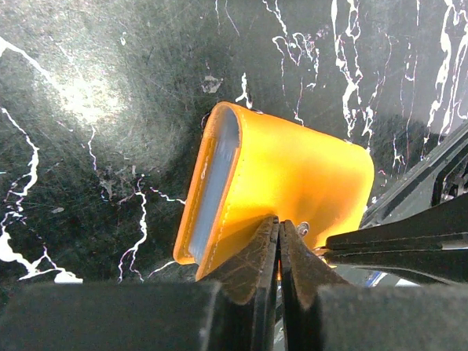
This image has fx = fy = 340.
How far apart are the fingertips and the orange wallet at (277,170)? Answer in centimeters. Approximately 2.6cm.
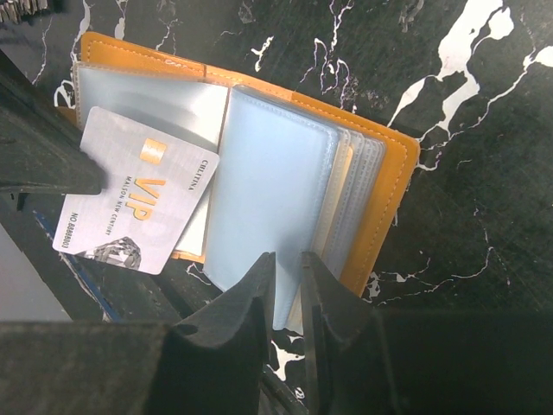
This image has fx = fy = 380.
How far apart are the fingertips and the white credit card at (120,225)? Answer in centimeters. Approximately 8.6cm.
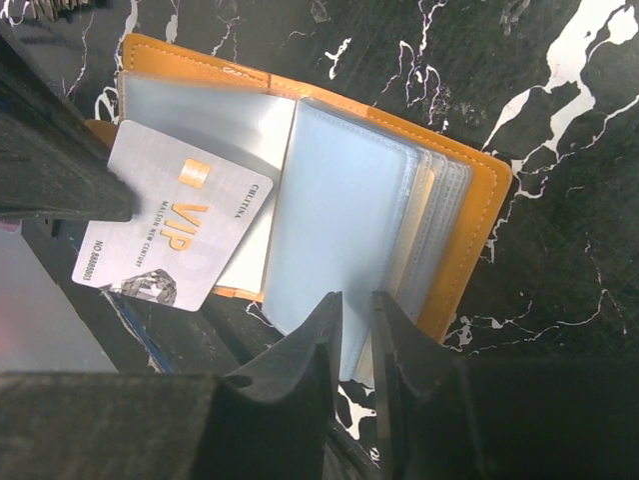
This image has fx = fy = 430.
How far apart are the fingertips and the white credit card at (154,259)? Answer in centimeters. Approximately 8.9cm.
